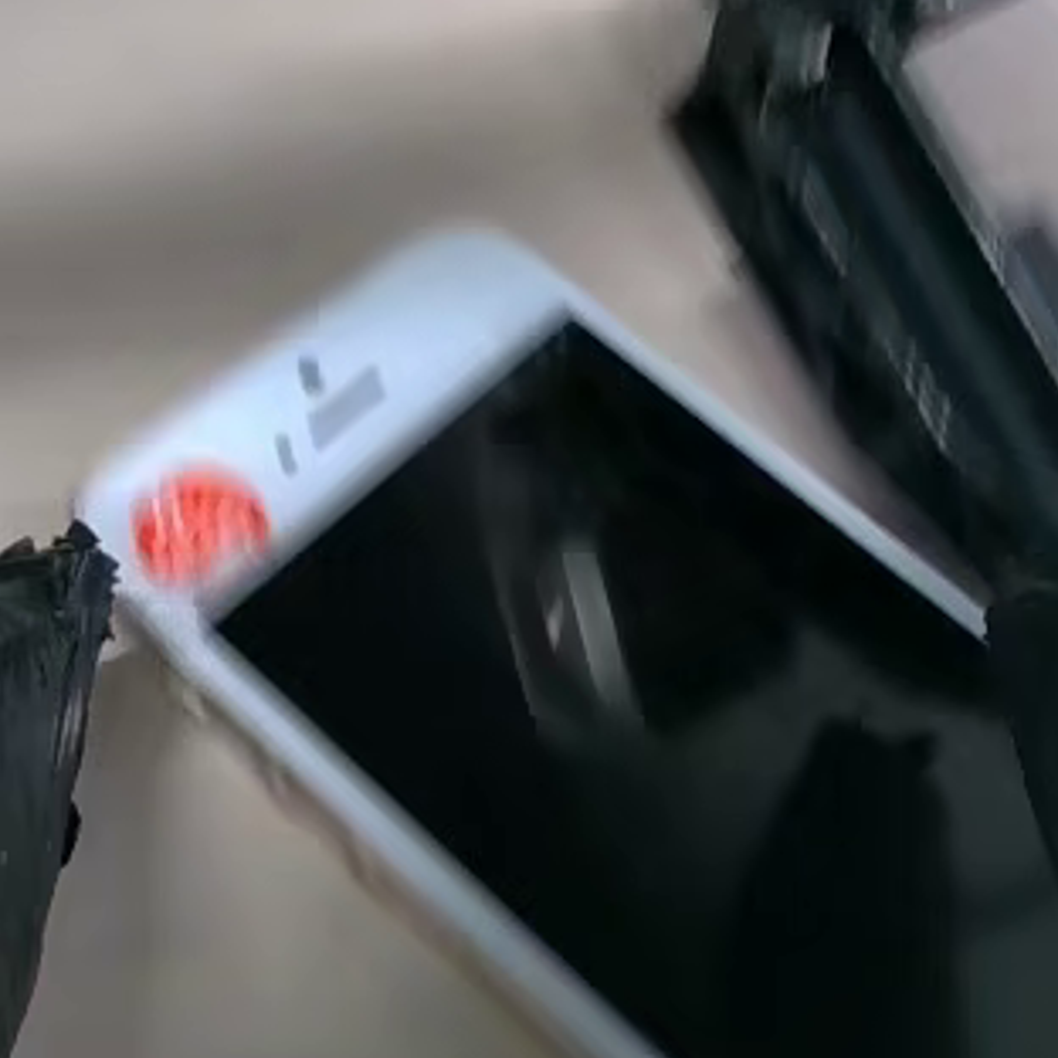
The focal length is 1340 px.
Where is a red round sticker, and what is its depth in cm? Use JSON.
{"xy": [205, 517], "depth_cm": 12.0}
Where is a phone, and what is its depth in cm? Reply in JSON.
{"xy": [354, 564], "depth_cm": 12.0}
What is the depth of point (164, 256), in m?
0.14
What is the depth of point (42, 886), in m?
0.10
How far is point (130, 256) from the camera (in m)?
0.14
